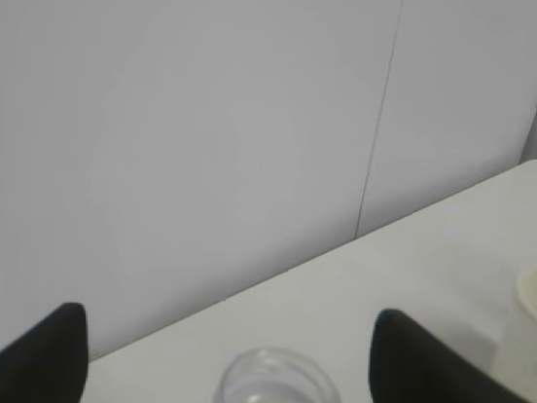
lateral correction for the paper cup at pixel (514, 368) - Right
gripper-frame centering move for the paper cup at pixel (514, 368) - 187 mm to the right, 145 mm down
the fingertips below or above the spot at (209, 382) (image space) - Above
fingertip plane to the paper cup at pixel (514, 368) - 158 mm
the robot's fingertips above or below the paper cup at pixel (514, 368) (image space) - Above
